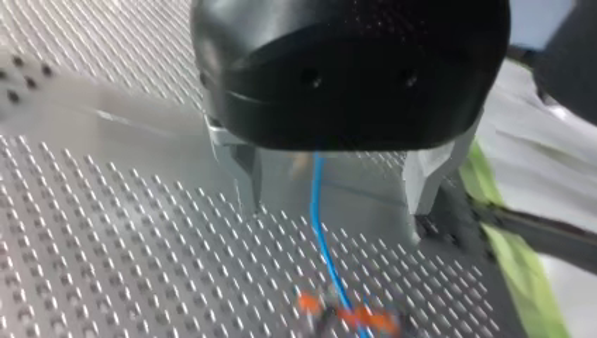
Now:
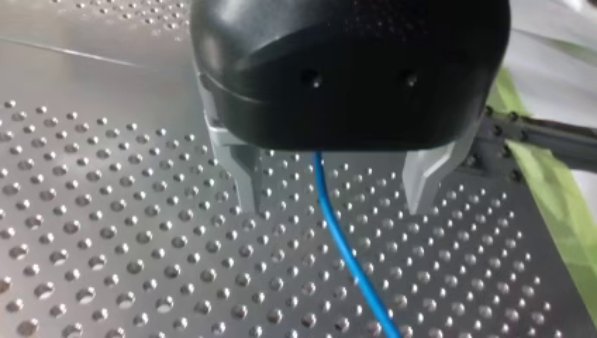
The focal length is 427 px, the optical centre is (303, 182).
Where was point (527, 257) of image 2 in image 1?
[495, 326]
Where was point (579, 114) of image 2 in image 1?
[551, 209]
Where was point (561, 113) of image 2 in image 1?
[534, 206]
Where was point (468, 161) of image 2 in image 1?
[447, 238]
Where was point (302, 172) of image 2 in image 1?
[307, 237]
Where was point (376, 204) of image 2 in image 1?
[366, 268]
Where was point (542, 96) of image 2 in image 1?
[519, 191]
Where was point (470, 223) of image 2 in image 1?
[446, 291]
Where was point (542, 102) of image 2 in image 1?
[518, 196]
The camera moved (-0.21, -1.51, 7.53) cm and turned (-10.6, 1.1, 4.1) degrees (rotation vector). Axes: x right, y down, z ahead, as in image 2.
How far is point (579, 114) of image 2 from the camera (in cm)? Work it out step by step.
Same point in image 1: (551, 209)
Lens distortion: small
Corrected for the turn = (551, 209) rotated by (10.6, -1.1, -4.1) degrees = (541, 112)
Shift in x = 541 − 579 = -38 px
Pixels from centre = 541 − 303 = 238 px
Depth = (focal length × move right − pixels from centre × move ahead) ÷ shift = (427 × (-0.21) − 238 × 7.53) ÷ (-38) = (-89.67 − 1792.14) ÷ (-38) = -1881.81 ÷ (-38) = 49.5 cm
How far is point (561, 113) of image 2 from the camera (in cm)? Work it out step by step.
Same point in image 1: (534, 206)
Lens distortion: small
Corrected for the turn = (534, 206) rotated by (10.6, -1.1, -4.1) degrees = (524, 111)
Shift in x = 524 − 561 = -37 px
Pixels from centre = 524 − 303 = 221 px
Depth = (focal length × move right − pixels from centre × move ahead) ÷ shift = (427 × (-0.21) − 221 × 7.53) ÷ (-37) = (-89.67 − 1664.13) ÷ (-37) = -1753.8 ÷ (-37) = 47.4 cm
